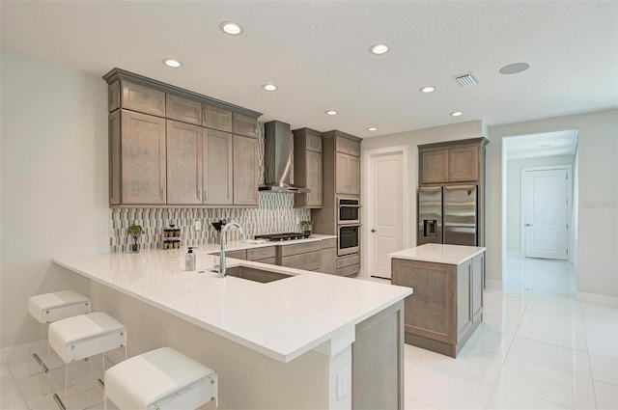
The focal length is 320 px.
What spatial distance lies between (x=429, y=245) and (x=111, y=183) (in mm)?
3681

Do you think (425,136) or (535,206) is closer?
(425,136)

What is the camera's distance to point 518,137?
5449mm

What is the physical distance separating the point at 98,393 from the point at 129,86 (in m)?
2.69

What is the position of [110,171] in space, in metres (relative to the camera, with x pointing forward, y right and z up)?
(3.26, -2.04, 0.35)

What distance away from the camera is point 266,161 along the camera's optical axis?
4996 mm

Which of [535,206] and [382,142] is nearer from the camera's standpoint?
[382,142]

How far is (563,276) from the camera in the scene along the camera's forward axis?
20.3ft

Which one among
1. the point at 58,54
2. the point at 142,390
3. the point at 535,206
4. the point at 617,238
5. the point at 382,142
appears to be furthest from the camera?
the point at 535,206

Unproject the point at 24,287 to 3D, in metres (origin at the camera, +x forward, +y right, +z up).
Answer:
(2.79, -2.51, -0.72)

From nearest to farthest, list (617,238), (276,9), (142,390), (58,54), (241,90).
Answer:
(142,390)
(276,9)
(58,54)
(241,90)
(617,238)

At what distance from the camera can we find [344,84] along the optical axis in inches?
136

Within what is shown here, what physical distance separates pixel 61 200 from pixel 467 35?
3803mm

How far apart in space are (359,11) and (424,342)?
2.94 m

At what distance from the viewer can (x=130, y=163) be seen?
316 cm

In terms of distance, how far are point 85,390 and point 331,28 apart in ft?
10.7

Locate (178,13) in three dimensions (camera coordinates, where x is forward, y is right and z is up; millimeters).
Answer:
(2174, -898, 1313)

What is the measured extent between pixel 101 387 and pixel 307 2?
3135 mm

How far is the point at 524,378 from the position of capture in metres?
2.52

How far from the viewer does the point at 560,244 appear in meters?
7.84

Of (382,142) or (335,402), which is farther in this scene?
(382,142)

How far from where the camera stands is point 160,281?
2033 millimetres

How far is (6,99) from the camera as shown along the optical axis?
2.70 meters
